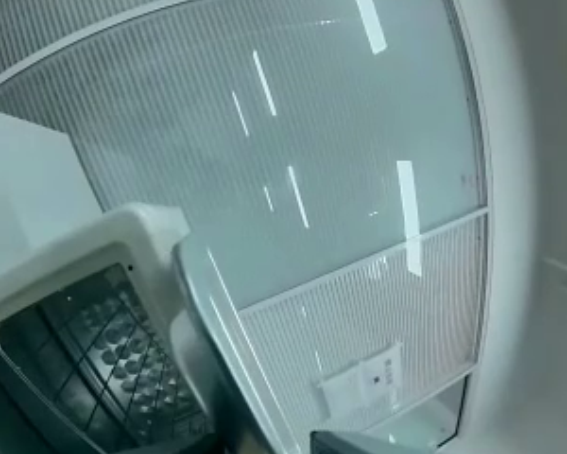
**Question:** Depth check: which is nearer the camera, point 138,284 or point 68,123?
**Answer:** point 138,284

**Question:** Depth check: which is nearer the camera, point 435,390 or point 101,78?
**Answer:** point 101,78

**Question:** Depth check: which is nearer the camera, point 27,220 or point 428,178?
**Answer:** point 27,220

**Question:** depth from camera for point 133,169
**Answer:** around 83.5 centimetres

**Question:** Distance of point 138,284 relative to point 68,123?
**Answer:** around 91.1 centimetres

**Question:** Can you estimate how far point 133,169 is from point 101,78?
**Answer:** around 30.9 centimetres

